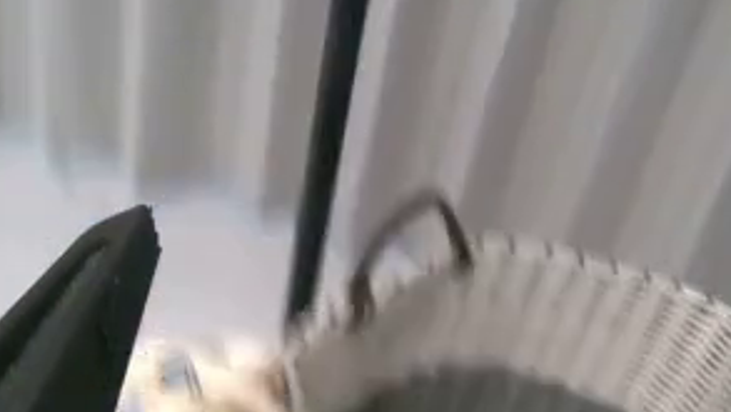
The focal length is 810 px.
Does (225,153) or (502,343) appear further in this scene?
(225,153)

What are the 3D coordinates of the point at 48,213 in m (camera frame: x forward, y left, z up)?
(1.337, 0.513, -0.014)

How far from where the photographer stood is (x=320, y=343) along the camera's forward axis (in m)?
0.62

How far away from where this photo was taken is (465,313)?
2.505 ft

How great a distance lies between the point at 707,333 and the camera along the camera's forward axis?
28.70 inches

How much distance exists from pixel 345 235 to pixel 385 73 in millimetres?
307

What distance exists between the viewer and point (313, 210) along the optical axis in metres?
0.65

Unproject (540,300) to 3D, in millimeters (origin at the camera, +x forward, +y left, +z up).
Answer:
(766, -168, -92)

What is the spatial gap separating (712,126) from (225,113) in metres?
0.82

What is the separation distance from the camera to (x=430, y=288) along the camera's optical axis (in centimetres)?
71.4

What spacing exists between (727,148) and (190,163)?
3.066 ft

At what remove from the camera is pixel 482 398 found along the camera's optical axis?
822 millimetres

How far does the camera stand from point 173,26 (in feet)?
4.58

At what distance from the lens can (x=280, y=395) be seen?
20.50 inches

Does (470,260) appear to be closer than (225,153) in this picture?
Yes

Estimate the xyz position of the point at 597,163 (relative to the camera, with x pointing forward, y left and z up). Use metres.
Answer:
(1.327, -0.384, 0.069)

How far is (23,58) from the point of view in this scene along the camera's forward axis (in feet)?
4.93

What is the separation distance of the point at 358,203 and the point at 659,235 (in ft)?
1.72

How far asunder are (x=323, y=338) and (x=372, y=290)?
0.191 ft

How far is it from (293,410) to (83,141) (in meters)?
1.14
